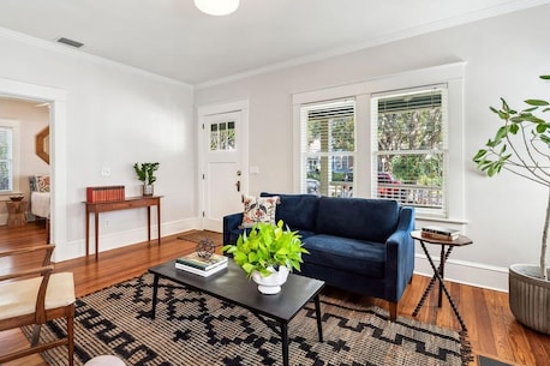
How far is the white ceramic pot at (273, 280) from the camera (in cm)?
182.2
